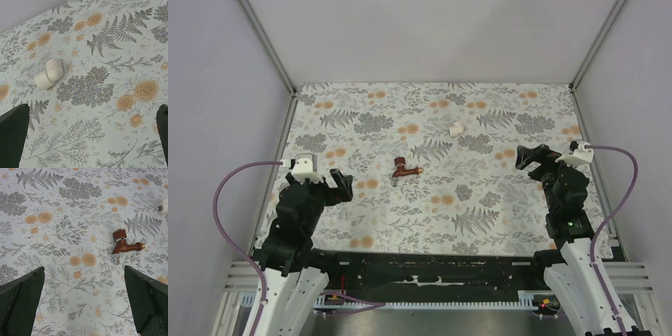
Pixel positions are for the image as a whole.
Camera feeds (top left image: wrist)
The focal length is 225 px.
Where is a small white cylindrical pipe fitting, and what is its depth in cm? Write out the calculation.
Pixel: (49, 73)
Opposite edges: (37, 86), (61, 62)
Apparent size = sqrt((61 - 37)**2 + (86 - 62)**2) = 34 px
Actual size ~ 7.3 cm
Depth = focal length * actual size / apparent size = 225 * 7.3 / 34 = 48.3 cm
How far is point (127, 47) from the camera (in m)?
0.440
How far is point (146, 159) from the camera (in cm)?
32.2
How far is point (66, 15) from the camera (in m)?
0.590
